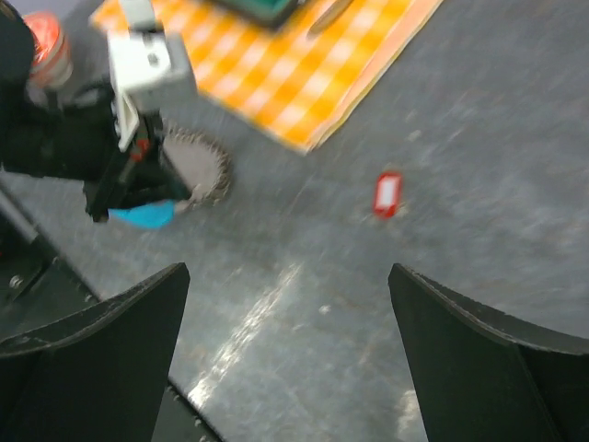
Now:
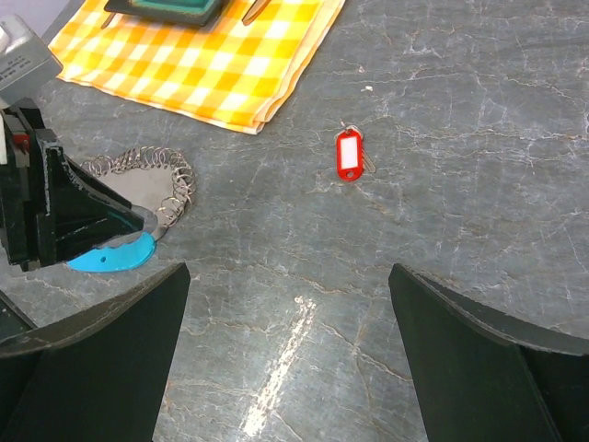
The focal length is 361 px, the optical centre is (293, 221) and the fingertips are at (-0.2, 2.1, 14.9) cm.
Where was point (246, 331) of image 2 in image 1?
[275, 324]
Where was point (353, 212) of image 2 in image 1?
[382, 244]
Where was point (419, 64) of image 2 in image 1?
[462, 125]
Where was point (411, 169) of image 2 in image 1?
[437, 220]
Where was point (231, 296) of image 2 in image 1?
[266, 292]
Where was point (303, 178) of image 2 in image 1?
[344, 203]
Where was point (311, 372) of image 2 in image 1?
[326, 368]
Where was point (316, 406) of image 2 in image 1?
[326, 395]
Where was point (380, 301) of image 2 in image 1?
[391, 324]
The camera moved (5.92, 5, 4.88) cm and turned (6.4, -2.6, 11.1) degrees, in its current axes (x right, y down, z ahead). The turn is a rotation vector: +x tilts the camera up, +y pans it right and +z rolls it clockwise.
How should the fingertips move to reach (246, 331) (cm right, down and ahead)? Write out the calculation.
Match in image 1: (275, 324)
Lens distortion: small
Corrected for the turn = (275, 324) rotated by (-6.4, 2.6, -11.1) degrees = (316, 369)
Shift in x = 316 − 246 = 70 px
Pixels from centre = 316 − 293 = 23 px
Depth = (focal length × move right − pixels from centre × move ahead) / shift = (361 × 5.92 − 23 × 4.88) / 70 = (2137.12 − 112.24) / 70 = 2024.88 / 70 = 28.9 cm
Right of the camera = (x − centre x) × depth / focal length = (246 − 293) × 28.9 / 361 = -3.8 cm
Down from the camera = (y − centre y) × depth / focal length = (331 − 221) × 28.9 / 361 = 8.8 cm
From the fingertips = (right, down, depth) − fingertips = (-3.8, 8.8, 28.9) − (-0.2, 2.1, 14.9) = (-3.6, 6.7, 14.0) cm
Is that point where the fingertips would close? no
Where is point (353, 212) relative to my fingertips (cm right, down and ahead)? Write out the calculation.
Match in image 1: (382, 244)
Lens distortion: small
Corrected for the turn = (382, 244) rotated by (-6.4, 2.6, -11.1) degrees = (407, 266)
Shift in x = 407 − 353 = 54 px
Pixels from centre = 407 − 293 = 114 px
Depth = (focal length × move right − pixels from centre × move ahead) / shift = (361 × 5.92 − 114 × 4.88) / 54 = (2137.12 − 556.32) / 54 = 1580.8 / 54 = 29.3 cm
Right of the camera = (x − centre x) × depth / focal length = (353 − 293) × 29.3 / 361 = 4.9 cm
Down from the camera = (y − centre y) × depth / focal length = (212 − 221) × 29.3 / 361 = -0.7 cm
From the fingertips = (right, down, depth) − fingertips = (4.9, -0.7, 29.3) − (-0.2, 2.1, 14.9) = (5.1, -2.8, 14.4) cm
Is that point where the fingertips would close? no
